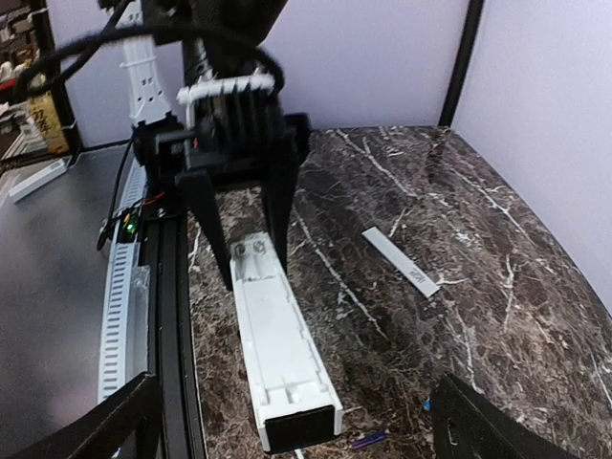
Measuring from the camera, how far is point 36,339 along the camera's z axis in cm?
34.3

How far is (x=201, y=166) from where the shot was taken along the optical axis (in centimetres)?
18.0

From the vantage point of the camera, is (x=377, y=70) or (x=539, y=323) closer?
(x=539, y=323)

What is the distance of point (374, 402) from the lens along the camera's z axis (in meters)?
0.336

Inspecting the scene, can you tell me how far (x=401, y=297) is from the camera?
44.1 centimetres

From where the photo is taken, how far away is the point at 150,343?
1.208 ft

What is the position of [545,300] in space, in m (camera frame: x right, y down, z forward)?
(0.420, 0.119, 0.435)

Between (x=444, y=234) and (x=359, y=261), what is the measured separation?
6.90 inches

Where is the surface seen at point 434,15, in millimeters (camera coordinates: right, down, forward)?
(352, -547, 663)

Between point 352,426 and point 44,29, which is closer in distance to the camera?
point 352,426

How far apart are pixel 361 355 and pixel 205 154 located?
1.015 ft

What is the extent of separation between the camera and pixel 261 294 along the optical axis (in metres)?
0.161

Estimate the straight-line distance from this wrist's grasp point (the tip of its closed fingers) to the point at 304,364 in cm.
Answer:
2.2

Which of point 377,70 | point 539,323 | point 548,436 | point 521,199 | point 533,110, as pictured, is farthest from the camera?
point 377,70

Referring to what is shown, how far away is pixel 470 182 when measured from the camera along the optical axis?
0.656 m

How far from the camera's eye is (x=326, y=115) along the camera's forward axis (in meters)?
0.786

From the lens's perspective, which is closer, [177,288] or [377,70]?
[177,288]

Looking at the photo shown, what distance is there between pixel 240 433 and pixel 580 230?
712 millimetres

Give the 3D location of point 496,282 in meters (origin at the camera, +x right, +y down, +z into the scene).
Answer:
(0.326, 0.085, 0.462)

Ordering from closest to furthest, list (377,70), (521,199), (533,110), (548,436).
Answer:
(548,436)
(533,110)
(521,199)
(377,70)

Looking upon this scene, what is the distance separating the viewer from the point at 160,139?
0.595ft

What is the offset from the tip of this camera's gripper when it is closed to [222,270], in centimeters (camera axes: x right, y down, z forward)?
(-4.6, -2.7, 10.3)

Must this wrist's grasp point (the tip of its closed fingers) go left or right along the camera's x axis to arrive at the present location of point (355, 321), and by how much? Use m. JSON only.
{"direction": "right", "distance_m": 0.076}

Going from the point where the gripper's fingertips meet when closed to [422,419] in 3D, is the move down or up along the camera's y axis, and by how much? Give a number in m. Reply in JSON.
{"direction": "down", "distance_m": 0.168}

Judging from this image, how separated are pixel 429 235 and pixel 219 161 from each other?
444 mm

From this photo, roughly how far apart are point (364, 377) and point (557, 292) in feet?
1.300

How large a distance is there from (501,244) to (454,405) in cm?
55.4
